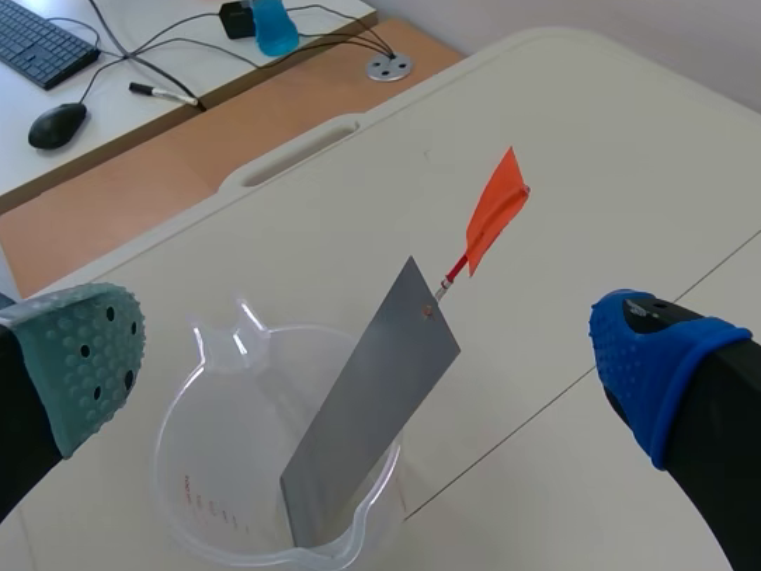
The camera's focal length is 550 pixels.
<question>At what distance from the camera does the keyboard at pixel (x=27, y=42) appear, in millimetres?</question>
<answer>about 983 mm</answer>
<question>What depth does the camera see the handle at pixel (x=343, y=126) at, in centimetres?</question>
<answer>about 45 cm</answer>
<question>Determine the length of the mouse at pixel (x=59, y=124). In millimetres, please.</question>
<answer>about 93 mm</answer>
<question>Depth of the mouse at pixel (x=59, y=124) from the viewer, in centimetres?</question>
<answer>about 82 cm</answer>
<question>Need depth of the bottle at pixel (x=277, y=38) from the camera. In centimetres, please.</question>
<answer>about 90 cm</answer>
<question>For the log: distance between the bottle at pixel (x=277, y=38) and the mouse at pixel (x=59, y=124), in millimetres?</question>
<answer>about 359 mm</answer>
